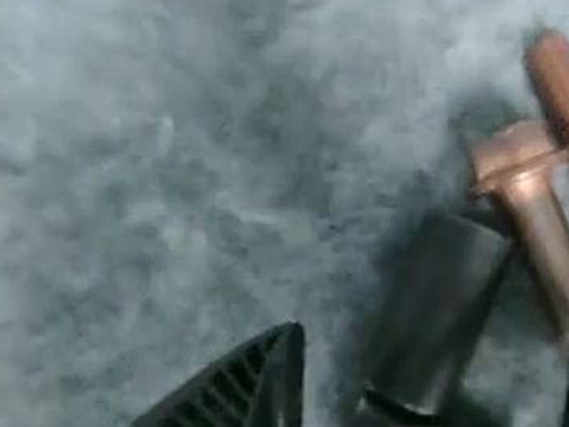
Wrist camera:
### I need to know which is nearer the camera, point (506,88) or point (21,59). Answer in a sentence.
Between point (506,88) and point (21,59), the one more in the foreground is point (506,88).

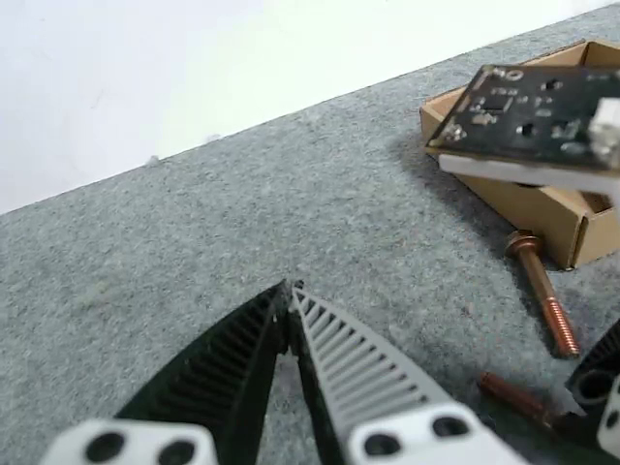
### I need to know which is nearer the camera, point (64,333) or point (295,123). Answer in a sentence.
Between point (64,333) and point (295,123), the one more in the foreground is point (64,333).

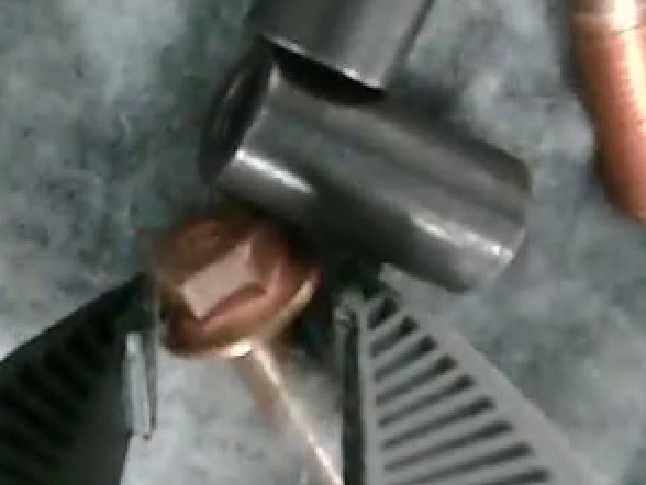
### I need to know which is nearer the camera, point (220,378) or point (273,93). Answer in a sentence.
Between point (220,378) and point (273,93), the one more in the foreground is point (273,93).

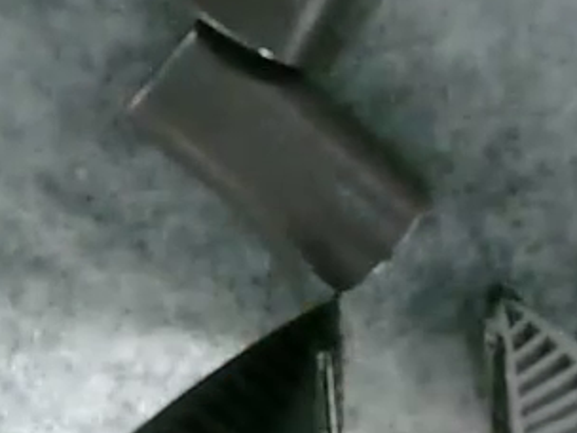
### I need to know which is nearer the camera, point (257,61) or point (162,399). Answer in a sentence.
Between point (257,61) and point (162,399), the one more in the foreground is point (257,61).

